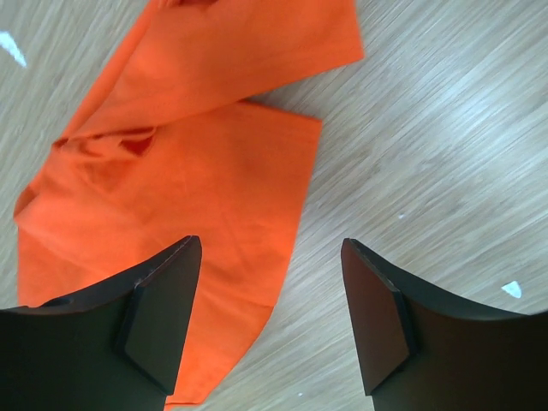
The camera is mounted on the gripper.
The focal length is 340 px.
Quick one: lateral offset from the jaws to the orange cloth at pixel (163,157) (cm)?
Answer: 6.9 centimetres to the left
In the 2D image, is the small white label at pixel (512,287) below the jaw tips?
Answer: yes
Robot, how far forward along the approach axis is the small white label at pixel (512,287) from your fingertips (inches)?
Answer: 0.7 inches
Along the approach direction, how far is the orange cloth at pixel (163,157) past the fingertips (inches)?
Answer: 3.1 inches
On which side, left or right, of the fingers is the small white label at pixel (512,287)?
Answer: right
